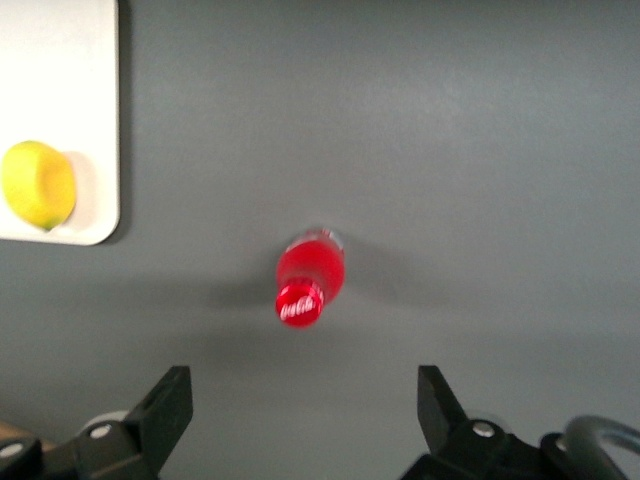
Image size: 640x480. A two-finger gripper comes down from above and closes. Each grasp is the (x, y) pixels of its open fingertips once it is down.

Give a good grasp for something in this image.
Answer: [[256, 284], [353, 285]]

